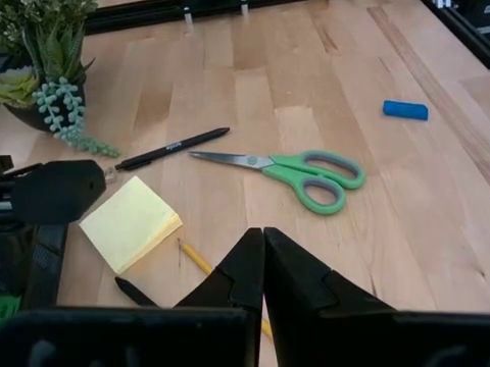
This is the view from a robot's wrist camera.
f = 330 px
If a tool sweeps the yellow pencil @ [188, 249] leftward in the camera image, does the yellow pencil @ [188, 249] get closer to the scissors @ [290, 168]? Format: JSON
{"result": "no"}
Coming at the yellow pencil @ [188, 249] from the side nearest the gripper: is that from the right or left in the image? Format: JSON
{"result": "right"}
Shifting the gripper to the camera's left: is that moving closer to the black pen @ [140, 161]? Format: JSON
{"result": "yes"}
